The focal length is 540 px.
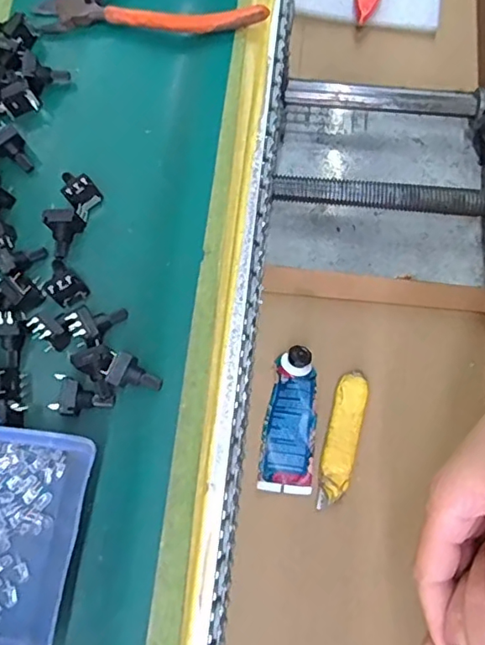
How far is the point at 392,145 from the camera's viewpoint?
44.4 cm

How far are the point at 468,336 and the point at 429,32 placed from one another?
0.921 feet

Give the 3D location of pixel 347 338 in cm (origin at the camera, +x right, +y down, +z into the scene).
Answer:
(7.9, 1.1, 39.6)

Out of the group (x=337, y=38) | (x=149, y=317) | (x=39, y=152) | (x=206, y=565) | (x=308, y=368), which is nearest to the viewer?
(x=206, y=565)

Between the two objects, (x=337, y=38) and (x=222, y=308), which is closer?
(x=222, y=308)

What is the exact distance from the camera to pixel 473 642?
22.7 centimetres

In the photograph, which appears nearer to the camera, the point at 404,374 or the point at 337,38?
the point at 404,374

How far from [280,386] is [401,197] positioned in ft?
0.545

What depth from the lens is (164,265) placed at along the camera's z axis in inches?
12.07

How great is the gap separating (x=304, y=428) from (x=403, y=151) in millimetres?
247

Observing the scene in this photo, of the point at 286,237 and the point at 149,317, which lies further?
the point at 286,237

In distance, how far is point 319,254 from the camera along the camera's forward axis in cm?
42.1

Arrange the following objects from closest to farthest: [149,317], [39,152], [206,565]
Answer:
[206,565]
[149,317]
[39,152]

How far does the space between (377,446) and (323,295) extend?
11.6cm

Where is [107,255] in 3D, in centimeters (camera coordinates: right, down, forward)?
(-7.6, -3.9, 31.3)

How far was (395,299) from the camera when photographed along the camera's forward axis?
0.396 meters

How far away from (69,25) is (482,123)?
310mm

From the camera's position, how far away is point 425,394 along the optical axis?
382 mm

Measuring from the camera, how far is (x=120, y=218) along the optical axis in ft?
1.046

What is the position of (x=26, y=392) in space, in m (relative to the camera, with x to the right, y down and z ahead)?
(-0.113, 0.036, 0.298)

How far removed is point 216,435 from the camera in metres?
0.283

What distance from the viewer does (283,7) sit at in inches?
14.15

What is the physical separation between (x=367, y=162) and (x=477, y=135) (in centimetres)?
9.3
